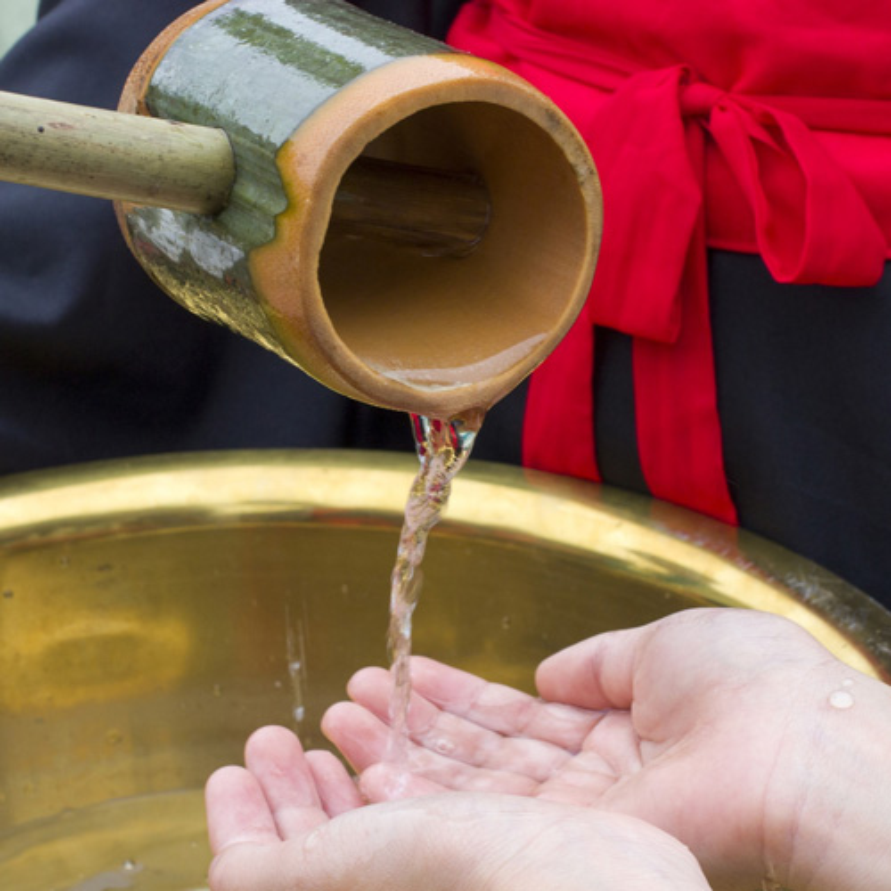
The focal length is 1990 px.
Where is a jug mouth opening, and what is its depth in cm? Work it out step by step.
Pixel: (433, 293)
Opposite edges: (369, 400), (501, 68)
Size in the image = √((501 − 369)² + (400 − 68)²) = 357 px
Physical size ≈ 10.0 cm
Depth = focal length × physical size / size in the image = 1990 × 10.0 / 357 = 55.7 cm
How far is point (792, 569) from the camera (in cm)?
67.6
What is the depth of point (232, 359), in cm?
79.8
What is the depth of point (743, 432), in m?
0.701
